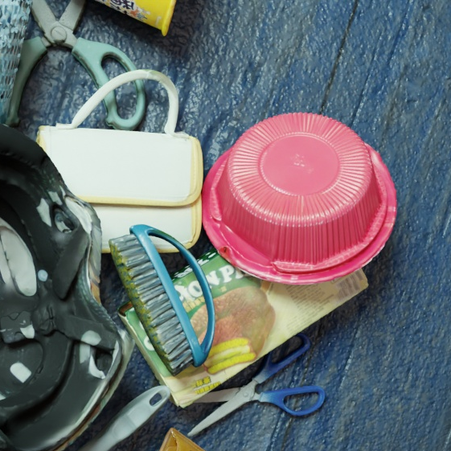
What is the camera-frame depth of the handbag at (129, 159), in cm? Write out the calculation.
Opposite edges: (97, 90), (192, 246)
Physical size across the line of sight ≈ 17.6 cm
Size in the image = √((192 − 97)² + (246 − 90)²) = 183 px
Focal length ≈ 740 px
Distance = focal length × physical size ÷ size in the image = 740 × 17.6 ÷ 183 = 71.2 cm
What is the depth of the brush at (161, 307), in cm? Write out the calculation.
Opposite edges: (138, 224), (202, 364)
Physical size across the line of sight ≈ 14.2 cm
Size in the image = √((202 − 138)² + (364 − 224)²) = 154 px
Distance = focal length × physical size ÷ size in the image = 740 × 14.2 ÷ 154 = 68.2 cm
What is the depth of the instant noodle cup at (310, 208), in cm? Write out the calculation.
Opposite edges: (202, 197), (396, 197)
Physical size across the line of sight ≈ 18.6 cm
Size in the image = 396 − 202 = 194 px
Distance = focal length × physical size ÷ size in the image = 740 × 18.6 ÷ 194 = 70.9 cm
